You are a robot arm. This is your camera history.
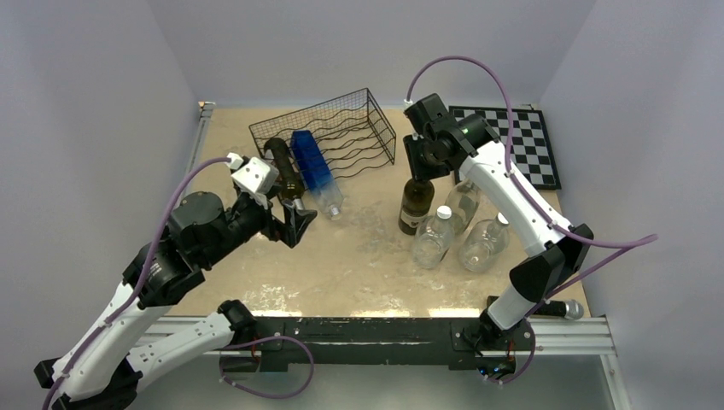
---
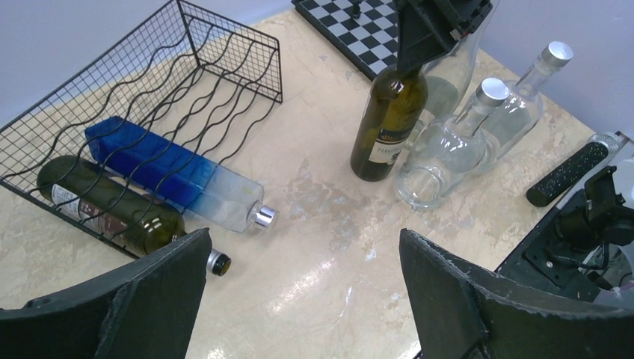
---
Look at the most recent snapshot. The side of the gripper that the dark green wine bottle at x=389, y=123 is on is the right.
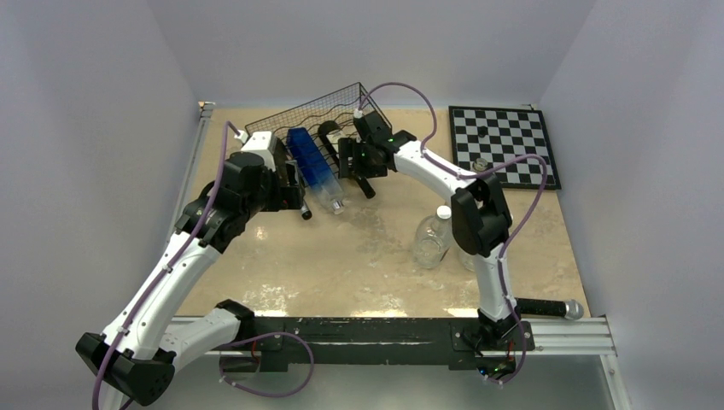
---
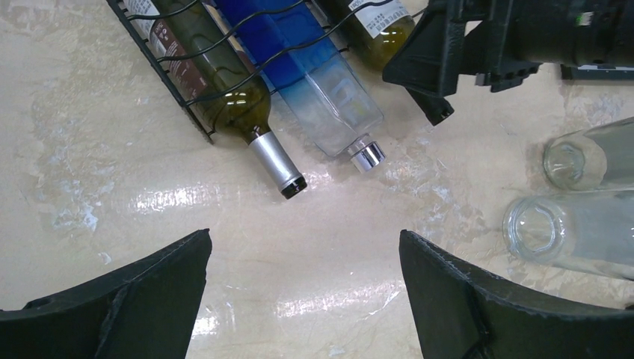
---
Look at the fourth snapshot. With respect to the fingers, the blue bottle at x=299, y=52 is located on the left.
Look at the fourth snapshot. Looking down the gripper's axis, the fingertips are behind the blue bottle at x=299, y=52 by 23.3 centimeters.
